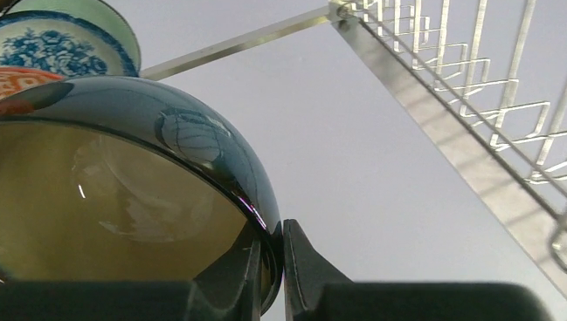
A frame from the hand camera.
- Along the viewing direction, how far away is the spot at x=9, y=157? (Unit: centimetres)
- It's about 14.5 cm away.
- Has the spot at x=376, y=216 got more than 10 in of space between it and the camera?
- yes
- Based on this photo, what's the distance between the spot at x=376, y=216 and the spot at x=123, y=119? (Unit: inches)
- That's roughly 23.1 in.
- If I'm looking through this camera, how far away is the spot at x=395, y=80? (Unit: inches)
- That's 12.8 in.
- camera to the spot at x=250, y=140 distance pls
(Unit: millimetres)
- Close to 634 mm.
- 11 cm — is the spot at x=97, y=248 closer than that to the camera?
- no
